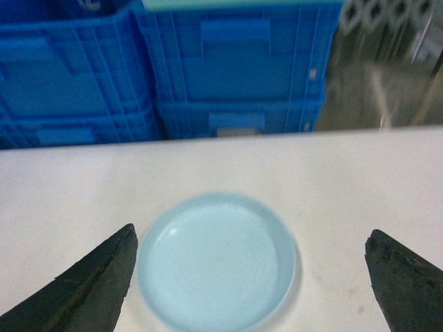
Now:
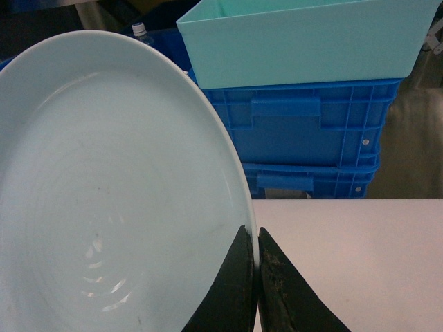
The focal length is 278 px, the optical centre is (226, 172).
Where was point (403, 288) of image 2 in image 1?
[351, 198]
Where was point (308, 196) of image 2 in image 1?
[260, 135]
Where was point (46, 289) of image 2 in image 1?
out of view
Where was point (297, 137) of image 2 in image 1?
[248, 69]
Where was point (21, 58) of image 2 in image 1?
out of view
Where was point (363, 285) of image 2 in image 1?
[316, 200]
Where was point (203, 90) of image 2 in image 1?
[150, 15]
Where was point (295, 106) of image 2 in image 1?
[245, 29]
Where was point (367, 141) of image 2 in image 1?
[315, 70]
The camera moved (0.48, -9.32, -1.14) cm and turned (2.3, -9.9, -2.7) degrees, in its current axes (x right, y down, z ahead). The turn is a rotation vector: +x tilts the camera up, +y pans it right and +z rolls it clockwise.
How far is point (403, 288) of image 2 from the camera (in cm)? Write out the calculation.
Match in image 1: (351, 198)
Lens distortion: small
With the camera's turn undone = (351, 198) rotated by (-2.3, 9.9, 2.7) degrees = (413, 220)
Parallax in y = 220 - 288 = -68 px
Pixels from centre = 220 - 172 = 48 px
Depth = (focal length × move down - pixels from centre × move ahead) / parallax = (278 × (-9.32) - 48 × (-1.14)) / (-68) = (-2590.96 - (-54.72)) / (-68) = -2536.24 / (-68) = 37.3 cm
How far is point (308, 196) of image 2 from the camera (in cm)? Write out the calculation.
Match in image 1: (260, 135)
Lens distortion: small
With the camera's turn undone = (260, 135) rotated by (-2.3, 9.9, 2.7) degrees = (312, 148)
Parallax in y = 148 - 196 = -48 px
Pixels from centre = 148 - 172 = -24 px
Depth = (focal length × move down - pixels from centre × move ahead) / parallax = (278 × (-9.32) - (-24) × (-1.14)) / (-48) = (-2590.96 - 27.36) / (-48) = -2618.32 / (-48) = 54.5 cm
